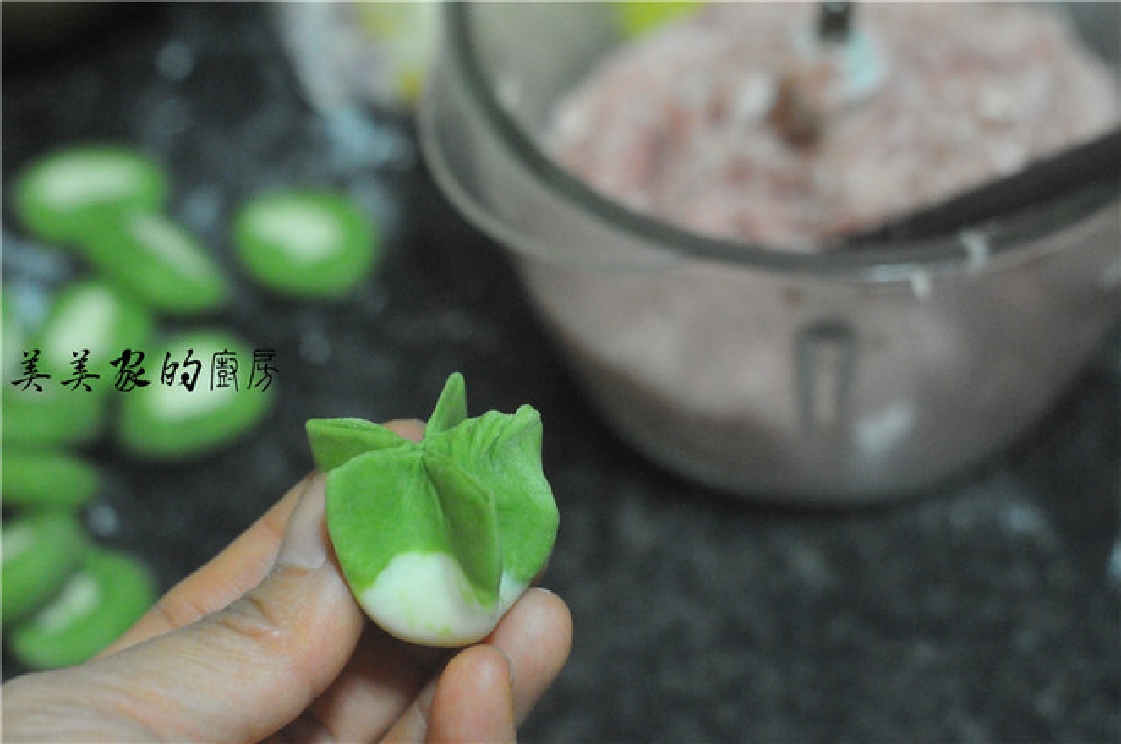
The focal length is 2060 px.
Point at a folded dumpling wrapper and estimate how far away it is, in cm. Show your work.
Location: (437, 518)
Edge pixels: (382, 426), (487, 633)
Apparent span = √((487 − 382)² + (633 − 426)²) = 232 px
Physical span ≈ 4.2 cm
Depth = focal length × physical span ÷ apparent span = 2060 × 4.2 ÷ 232 = 37.3 cm
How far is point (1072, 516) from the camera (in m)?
0.627
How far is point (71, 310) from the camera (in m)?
0.663
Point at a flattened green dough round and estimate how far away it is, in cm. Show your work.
Location: (85, 188)
Edge pixels: (16, 205), (163, 169)
Apparent span = √((163 − 16)² + (205 − 169)²) = 151 px
Physical span ≈ 5.3 cm
Depth = focal length × physical span ÷ apparent span = 2060 × 5.3 ÷ 151 = 72.3 cm
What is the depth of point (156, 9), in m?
0.802
